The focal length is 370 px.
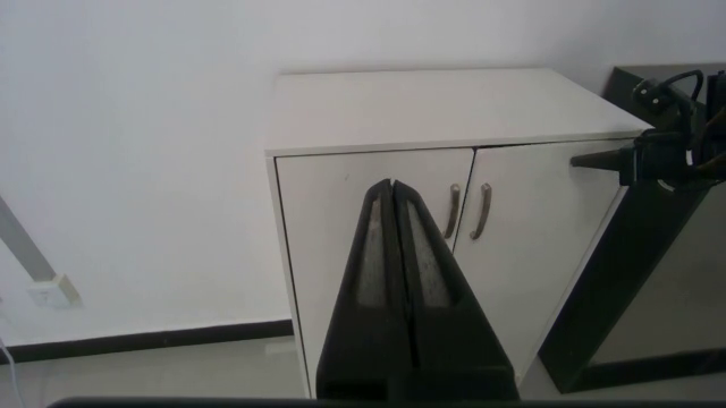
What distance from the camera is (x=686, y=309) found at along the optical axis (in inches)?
30.30

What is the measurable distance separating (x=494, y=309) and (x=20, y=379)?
1158 mm

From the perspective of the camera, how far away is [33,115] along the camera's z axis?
61.2 cm

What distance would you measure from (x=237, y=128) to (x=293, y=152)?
322 mm

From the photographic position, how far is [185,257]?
832mm

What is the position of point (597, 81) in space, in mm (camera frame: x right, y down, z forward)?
(452, -245, 716)

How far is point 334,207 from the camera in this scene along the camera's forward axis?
0.453 metres

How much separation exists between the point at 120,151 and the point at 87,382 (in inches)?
26.02

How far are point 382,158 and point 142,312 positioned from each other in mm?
814

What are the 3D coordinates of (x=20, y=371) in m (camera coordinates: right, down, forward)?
(-0.873, 0.419, 0.955)

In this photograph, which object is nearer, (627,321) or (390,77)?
(390,77)

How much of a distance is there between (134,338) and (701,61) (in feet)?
4.632

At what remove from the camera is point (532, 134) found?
1.449 ft

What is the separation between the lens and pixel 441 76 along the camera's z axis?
611mm

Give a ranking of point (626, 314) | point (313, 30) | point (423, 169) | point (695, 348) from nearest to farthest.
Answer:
point (423, 169) < point (313, 30) < point (626, 314) < point (695, 348)

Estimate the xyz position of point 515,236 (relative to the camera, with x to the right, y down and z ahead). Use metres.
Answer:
(0.225, 0.041, 0.547)

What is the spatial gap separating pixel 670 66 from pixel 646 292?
428mm

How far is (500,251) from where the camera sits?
1.841ft

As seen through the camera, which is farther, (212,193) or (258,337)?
(258,337)

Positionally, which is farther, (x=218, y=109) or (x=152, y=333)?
(x=152, y=333)

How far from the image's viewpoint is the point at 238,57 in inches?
23.73

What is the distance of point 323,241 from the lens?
0.483 metres

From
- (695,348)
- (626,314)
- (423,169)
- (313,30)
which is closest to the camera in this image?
(423,169)
